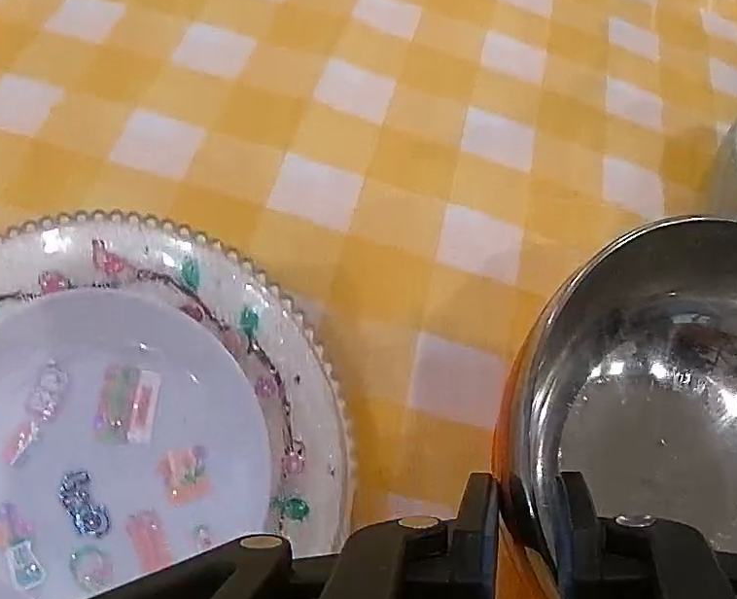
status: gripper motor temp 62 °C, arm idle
> What is the distance between the camera and the orange steel-lined bowl @ (715,389)? Answer in inches. Round it. Answer in a sentence.
Measured from the camera, the orange steel-lined bowl @ (715,389) is 7 in away.
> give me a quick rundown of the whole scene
A table with a yellow and white checked cloth holds a beaded-edge plate with a floral rim and a white dish with small colorful designs on the left. On the right is a shiny metal bowl with an orange outside, with the black gripper fingers at its rim. Part of a greyish object shows at the right edge.
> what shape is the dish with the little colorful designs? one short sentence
It looks round.
> How far is point (261,414) from the orange steel-lined bowl @ (715,389)? Answer in inches. Round it. Answer in a sentence.
The direct distance between point (261,414) and the orange steel-lined bowl @ (715,389) works out to 5 in.
> Tell me the distance from the viewpoint to point (304,520). Answer in inches. Round it. Tell me briefly.
The distance between the lens and point (304,520) is 7 in.
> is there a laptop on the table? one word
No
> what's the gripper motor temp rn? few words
62 °C
